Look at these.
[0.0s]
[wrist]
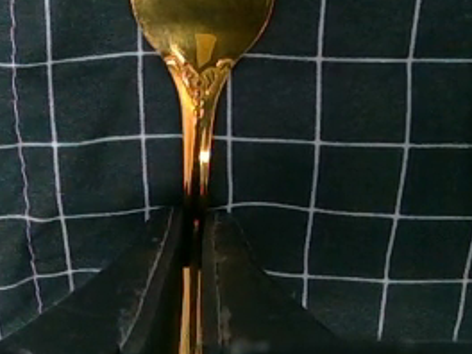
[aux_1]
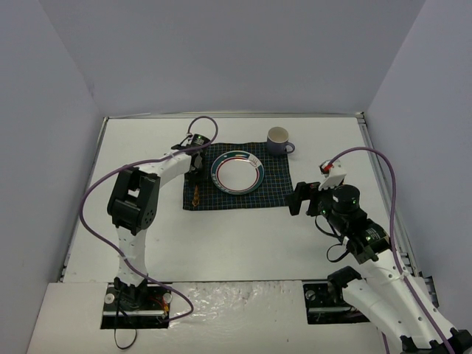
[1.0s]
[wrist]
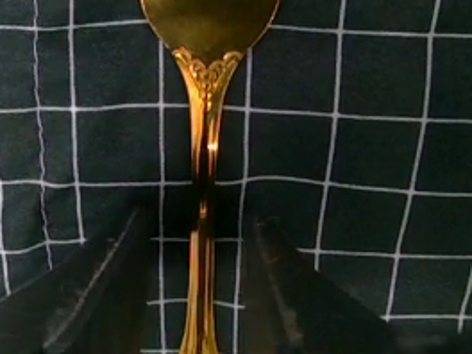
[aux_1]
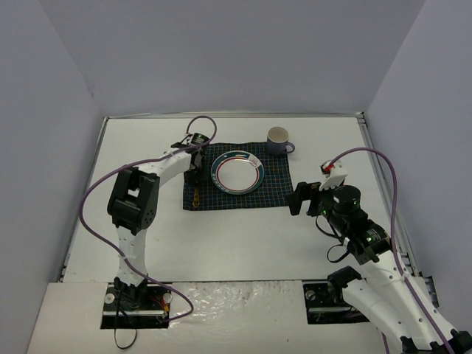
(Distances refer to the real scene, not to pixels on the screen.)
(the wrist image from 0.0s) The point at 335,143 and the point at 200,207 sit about 3 cm from each other.
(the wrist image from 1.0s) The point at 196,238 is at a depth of 15 cm.
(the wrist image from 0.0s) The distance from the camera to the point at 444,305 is 15 cm.
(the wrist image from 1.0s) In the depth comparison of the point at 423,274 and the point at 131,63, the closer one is the point at 131,63.
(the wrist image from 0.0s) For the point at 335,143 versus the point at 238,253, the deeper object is the point at 335,143.
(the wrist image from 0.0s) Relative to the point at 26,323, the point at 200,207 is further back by 6 cm.
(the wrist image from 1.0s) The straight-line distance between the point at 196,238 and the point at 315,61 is 5 cm.
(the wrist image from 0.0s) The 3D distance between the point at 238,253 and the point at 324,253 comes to 4 cm.
